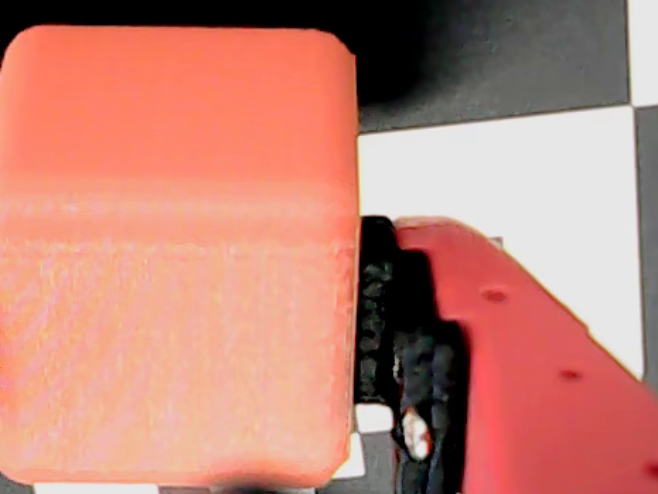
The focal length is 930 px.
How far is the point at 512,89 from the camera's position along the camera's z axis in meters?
0.075

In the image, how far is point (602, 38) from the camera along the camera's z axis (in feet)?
0.240

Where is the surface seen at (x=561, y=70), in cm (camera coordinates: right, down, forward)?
(1.9, -1.4, 7.4)

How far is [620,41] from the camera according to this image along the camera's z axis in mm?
73

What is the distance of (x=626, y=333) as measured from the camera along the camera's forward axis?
0.084 m

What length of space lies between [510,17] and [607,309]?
2.8 centimetres

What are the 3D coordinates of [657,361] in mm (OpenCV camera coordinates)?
(31, 11, 85)

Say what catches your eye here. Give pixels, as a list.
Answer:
- orange cube (166, 252)

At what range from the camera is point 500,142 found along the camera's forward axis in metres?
0.077

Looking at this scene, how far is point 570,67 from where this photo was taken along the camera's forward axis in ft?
0.244

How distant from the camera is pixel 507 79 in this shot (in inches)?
2.95

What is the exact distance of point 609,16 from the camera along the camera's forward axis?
7.2cm
